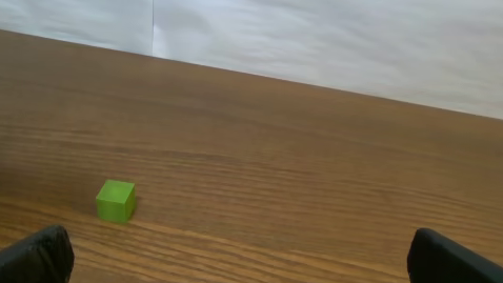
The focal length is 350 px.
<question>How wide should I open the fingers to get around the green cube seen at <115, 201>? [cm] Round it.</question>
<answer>3 cm.</answer>
